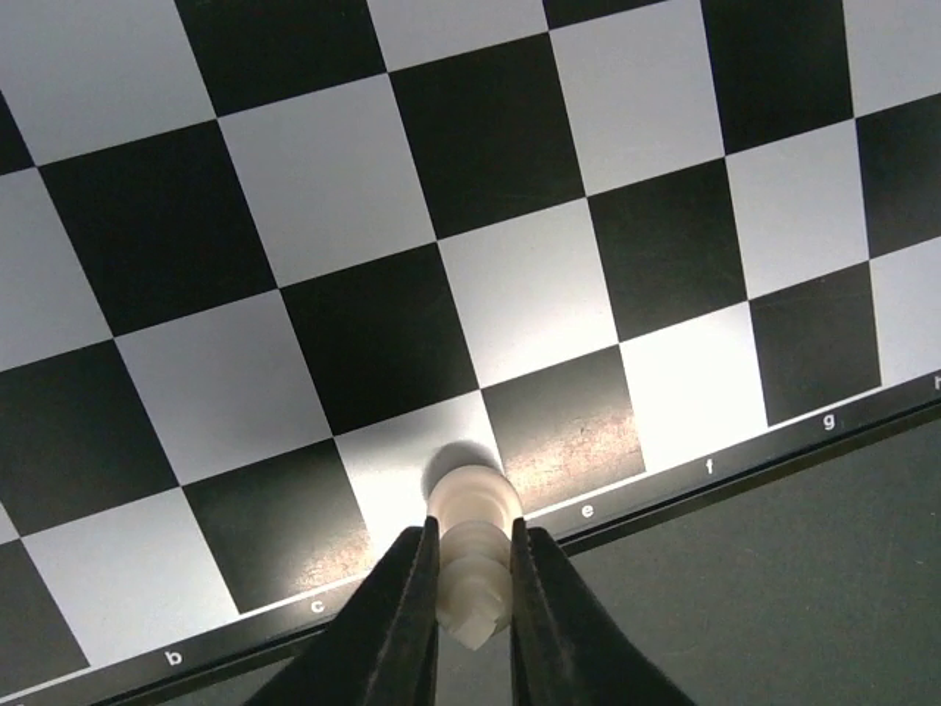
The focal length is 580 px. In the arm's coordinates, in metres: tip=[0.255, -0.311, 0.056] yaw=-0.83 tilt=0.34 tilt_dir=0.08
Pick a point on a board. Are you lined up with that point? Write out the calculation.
Board: at (334, 253)
Where the gripper would land: (476, 556)
Error right in the image ≈ -0.021 m
Error up in the image ≈ 0.049 m
Image right, in the arm's axes = (cos(yaw), sin(yaw)) = (cos(-0.83), sin(-0.83)) = (0.675, -0.738)
Image up, in the arm's axes = (-sin(yaw), cos(yaw)) = (0.738, 0.675)
Move = error right × image right + error up × image up = -0.021 × (0.675, -0.738) + 0.049 × (0.738, 0.675) = (0.022, 0.049) m
Target = tip + move = (0.255, -0.311) + (0.022, 0.049) = (0.277, -0.262) m
Distance to move = √(0.022² + 0.049²) = 0.054 m
Lined up (within 0.02 m)? 0.054 ≥ 0.02, so no
